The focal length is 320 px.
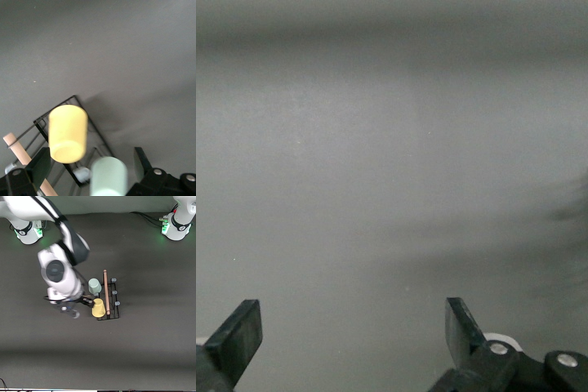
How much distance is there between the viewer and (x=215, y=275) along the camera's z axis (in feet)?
1.852

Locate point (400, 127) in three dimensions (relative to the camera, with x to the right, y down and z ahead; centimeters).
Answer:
(1.4, -11.9, 55.7)

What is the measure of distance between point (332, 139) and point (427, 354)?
44.2 centimetres

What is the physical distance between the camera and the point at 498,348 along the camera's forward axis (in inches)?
4.17

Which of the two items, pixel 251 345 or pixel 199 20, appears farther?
pixel 199 20

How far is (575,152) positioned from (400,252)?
36.0 centimetres

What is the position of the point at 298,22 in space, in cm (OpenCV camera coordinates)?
(-15.9, -29.4, 52.7)

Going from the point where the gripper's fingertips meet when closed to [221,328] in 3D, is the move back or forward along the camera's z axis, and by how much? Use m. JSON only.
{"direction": "back", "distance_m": 0.045}

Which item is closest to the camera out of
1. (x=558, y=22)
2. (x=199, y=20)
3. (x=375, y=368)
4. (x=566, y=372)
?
(x=566, y=372)

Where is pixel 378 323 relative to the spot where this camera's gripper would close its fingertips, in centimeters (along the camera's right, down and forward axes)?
(-0.6, 17.8, 43.2)

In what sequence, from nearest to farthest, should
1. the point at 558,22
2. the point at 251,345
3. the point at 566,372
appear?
the point at 566,372 < the point at 251,345 < the point at 558,22

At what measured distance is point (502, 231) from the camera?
591mm

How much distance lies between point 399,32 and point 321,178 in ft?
0.926

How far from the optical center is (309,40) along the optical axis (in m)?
0.531

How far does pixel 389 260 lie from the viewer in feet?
1.912

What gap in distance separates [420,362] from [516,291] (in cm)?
22.8

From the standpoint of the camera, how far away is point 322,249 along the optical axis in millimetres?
572

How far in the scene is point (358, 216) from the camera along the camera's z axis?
1.870 ft

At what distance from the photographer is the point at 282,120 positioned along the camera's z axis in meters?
0.543

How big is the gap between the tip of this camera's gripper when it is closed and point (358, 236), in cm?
41.4

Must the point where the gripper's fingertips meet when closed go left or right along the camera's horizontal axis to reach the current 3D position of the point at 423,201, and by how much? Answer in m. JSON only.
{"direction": "right", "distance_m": 0.075}

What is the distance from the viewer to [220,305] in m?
0.571

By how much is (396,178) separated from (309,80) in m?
0.226

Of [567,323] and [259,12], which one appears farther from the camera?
[567,323]

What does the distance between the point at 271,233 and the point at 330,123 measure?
0.735 ft

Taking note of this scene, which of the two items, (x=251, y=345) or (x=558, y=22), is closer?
(x=251, y=345)

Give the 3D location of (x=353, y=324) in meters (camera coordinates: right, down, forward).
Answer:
(-0.072, 0.243, 0.592)
